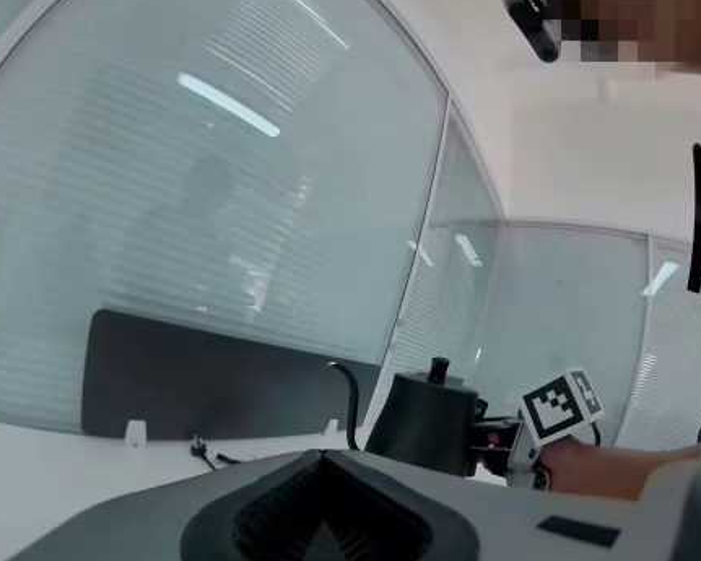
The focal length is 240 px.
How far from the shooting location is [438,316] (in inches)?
46.65

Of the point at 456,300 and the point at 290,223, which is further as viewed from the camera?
the point at 456,300

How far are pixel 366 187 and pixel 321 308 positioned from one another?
39.3cm

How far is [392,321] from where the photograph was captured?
90.7 cm

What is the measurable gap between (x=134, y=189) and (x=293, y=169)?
1.134ft

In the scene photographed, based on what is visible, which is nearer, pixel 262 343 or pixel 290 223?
pixel 262 343

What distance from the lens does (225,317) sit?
47.2 centimetres

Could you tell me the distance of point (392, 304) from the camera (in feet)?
2.942

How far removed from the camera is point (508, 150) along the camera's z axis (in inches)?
81.06

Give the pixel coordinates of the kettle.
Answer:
(425, 425)

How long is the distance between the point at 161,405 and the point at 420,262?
0.974 meters

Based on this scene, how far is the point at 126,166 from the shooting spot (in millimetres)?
322

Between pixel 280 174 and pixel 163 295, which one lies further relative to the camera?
pixel 280 174

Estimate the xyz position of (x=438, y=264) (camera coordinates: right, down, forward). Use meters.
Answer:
(0.404, -0.081, 1.130)

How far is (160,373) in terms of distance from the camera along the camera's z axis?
34.3cm

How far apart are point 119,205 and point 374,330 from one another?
2.533 ft

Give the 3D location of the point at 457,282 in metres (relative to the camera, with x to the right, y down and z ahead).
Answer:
(0.589, -0.003, 1.323)

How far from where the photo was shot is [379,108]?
77.7 centimetres
